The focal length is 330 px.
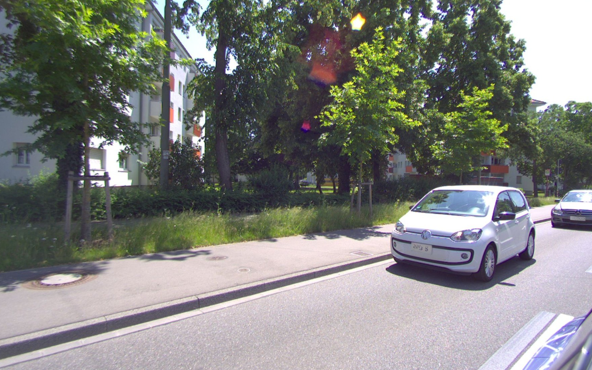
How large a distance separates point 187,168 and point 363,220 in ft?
23.3

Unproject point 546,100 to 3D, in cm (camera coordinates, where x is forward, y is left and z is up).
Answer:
(5333, -3949, 1280)

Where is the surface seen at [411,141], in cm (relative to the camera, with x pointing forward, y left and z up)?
(1815, -624, 229)

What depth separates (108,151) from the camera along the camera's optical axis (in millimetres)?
20950

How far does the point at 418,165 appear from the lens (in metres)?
33.5

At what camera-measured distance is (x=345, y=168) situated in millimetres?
21911

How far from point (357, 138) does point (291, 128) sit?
8.70 meters

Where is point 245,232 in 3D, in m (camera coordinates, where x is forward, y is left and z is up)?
(7.57, 1.16, -1.04)

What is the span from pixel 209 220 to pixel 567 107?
55.0m

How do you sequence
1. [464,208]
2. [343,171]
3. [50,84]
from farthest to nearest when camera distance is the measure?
1. [343,171]
2. [464,208]
3. [50,84]

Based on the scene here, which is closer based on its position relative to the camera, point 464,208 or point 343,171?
point 464,208

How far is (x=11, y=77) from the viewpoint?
536cm

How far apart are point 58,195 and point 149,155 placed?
4.79m

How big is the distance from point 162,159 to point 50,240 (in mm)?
7525

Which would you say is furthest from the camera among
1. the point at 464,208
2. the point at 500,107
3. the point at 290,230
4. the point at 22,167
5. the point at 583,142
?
the point at 583,142

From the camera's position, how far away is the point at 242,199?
12539 mm

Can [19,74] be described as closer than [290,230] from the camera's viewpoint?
Yes

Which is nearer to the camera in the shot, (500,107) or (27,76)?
(27,76)

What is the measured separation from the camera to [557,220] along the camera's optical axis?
43.0 ft

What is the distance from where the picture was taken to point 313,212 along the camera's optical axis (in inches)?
381

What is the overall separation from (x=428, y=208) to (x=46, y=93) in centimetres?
722

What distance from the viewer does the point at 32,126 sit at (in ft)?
18.0

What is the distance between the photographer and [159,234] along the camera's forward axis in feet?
21.6
